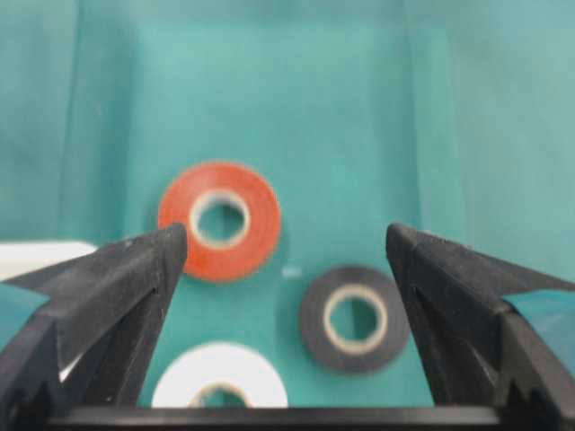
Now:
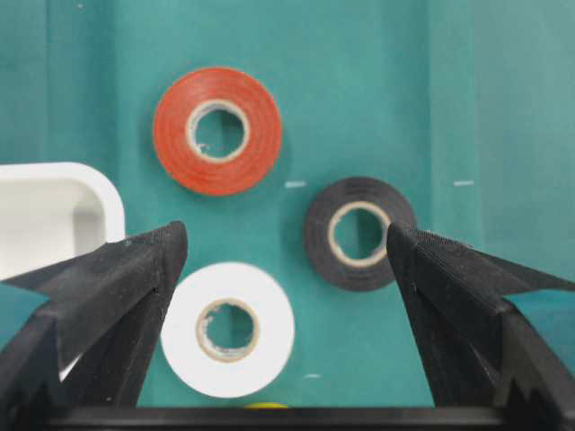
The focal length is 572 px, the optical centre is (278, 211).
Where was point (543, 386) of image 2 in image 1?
on the gripper
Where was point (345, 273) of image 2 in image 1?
[340, 359]
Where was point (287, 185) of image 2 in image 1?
[283, 274]
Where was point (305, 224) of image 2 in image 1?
[301, 309]
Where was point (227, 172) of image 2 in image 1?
[227, 257]
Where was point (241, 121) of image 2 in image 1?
[241, 211]
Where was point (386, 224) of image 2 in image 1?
[380, 309]
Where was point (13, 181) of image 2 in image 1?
[22, 260]
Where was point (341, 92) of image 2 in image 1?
[336, 188]
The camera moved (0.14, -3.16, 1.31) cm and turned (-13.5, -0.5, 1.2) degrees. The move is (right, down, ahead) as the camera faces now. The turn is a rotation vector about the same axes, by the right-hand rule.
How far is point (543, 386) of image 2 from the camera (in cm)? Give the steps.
In image 1: it moves with the camera, so can't triangulate
Depth by eye ≈ 8.7 cm
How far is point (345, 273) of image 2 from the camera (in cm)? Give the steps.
In image 1: (340, 359)
Lens distortion: small
Corrected for the turn = (340, 359) rotated by (13.5, 0.5, -1.2) degrees = (345, 220)
Parallax in y = 220 - 273 = -53 px
Pixels from centre = 220 - 211 = 9 px
Depth = (focal length * move down - pixels from centre * move ahead) / parallax = (572 * (-3.16) - 9 * 1.31) / (-53) = (-1807.52 - 11.79) / (-53) = -1819.31 / (-53) = 34.3 cm
